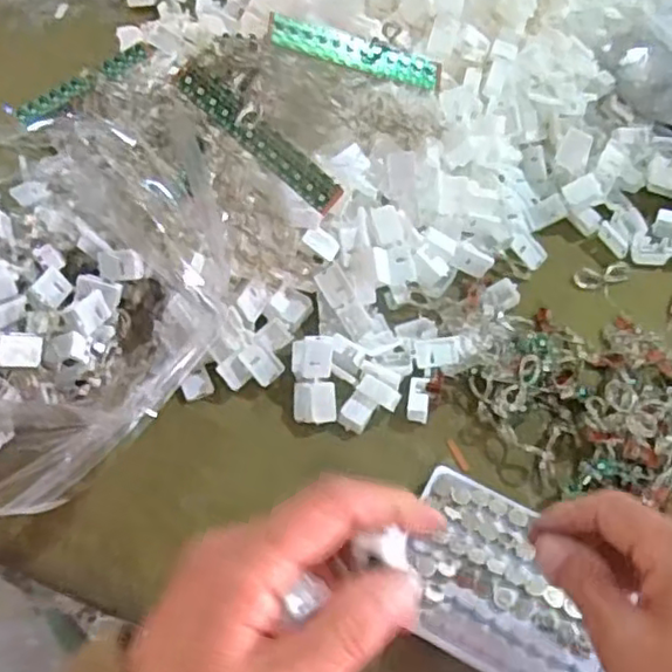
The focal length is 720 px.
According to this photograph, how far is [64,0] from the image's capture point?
2.235ft

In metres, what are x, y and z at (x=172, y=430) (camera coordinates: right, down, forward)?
(-0.103, 0.059, 0.452)

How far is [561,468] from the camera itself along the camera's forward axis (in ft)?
1.478

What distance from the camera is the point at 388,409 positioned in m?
0.458

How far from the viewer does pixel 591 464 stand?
438 millimetres

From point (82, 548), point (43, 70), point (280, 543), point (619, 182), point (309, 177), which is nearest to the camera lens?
point (280, 543)

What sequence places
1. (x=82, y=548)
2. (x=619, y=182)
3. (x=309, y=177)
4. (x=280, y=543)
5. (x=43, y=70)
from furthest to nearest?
1. (x=43, y=70)
2. (x=619, y=182)
3. (x=309, y=177)
4. (x=82, y=548)
5. (x=280, y=543)

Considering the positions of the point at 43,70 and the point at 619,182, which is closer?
the point at 619,182

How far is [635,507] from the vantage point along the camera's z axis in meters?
0.303

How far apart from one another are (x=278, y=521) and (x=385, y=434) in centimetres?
22.3

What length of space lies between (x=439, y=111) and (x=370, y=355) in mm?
184

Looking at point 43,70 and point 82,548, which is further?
point 43,70

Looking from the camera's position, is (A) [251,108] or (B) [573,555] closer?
(B) [573,555]

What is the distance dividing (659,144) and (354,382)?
310 millimetres

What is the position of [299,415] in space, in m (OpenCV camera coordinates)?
(-0.023, 0.050, 0.458)

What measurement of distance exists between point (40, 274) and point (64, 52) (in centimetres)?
31.2

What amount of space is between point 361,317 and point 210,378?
107 mm

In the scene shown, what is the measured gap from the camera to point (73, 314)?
419mm

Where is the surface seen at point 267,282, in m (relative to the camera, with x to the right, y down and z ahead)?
(-0.046, -0.036, 0.481)

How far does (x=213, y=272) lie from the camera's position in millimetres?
466

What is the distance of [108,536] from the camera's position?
0.413m

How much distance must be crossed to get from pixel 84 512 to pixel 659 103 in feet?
1.653

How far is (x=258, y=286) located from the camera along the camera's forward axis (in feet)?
1.570
